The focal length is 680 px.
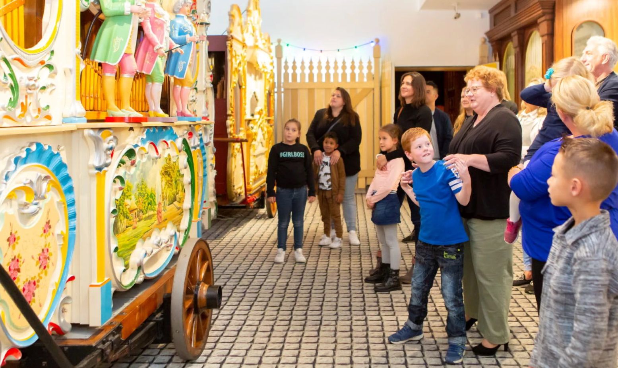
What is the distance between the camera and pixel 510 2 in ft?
32.3

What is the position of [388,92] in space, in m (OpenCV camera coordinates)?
(1.27, -1.46, 10.78)

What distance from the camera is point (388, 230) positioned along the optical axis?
4.77 m

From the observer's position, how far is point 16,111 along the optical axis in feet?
6.33

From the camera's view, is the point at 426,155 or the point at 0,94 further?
the point at 426,155

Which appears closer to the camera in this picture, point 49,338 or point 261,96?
point 49,338

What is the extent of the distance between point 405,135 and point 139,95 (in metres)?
1.35

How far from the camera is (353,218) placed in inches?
254

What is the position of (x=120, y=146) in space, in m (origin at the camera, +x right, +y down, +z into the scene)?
(-0.75, -0.15, 2.70)

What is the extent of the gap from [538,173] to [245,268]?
11.0ft

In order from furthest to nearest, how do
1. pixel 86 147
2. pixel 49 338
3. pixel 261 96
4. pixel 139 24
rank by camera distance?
pixel 261 96
pixel 139 24
pixel 86 147
pixel 49 338

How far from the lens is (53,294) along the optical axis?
2219 mm

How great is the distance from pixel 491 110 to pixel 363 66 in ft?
25.3

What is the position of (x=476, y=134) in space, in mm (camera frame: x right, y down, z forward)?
(816, -242, 3299)

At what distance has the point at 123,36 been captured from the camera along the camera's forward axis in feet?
8.85

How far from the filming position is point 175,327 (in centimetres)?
297

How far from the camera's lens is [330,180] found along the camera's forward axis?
240 inches

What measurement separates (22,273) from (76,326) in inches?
21.5

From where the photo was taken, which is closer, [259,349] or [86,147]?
[86,147]

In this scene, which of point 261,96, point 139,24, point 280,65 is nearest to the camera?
point 139,24

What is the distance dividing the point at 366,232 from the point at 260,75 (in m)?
2.85

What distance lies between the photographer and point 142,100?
3.32 m

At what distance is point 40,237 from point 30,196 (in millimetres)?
145
